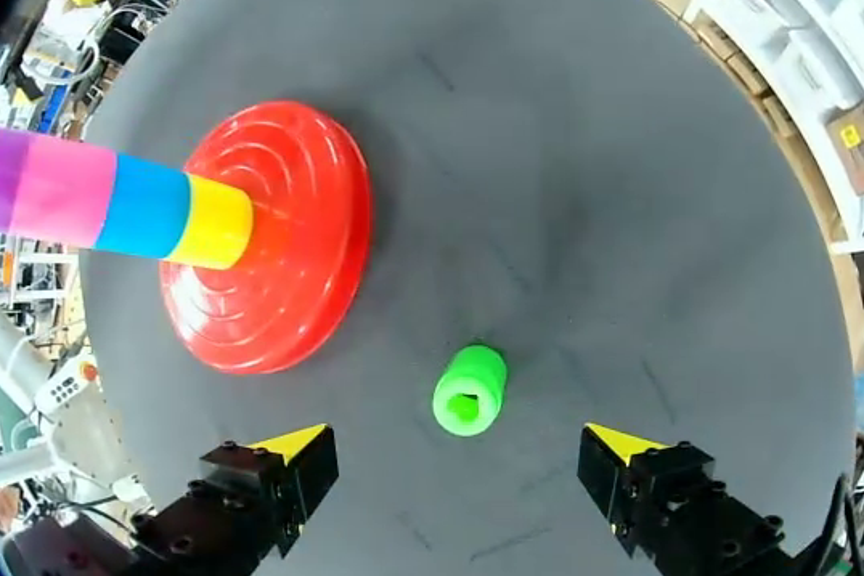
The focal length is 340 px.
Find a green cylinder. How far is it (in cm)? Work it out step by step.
Location: (472, 385)
Opposite edges: (441, 376), (501, 406)
Span in the image = √((501 − 441)² + (406 − 376)²) = 67 px
Actual span ≈ 2.4 cm
Depth = focal length × actual span / span in the image = 340 × 2.4 / 67 = 12.2 cm
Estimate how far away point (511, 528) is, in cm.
16.7
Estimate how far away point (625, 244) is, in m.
0.155
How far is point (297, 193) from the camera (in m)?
0.153
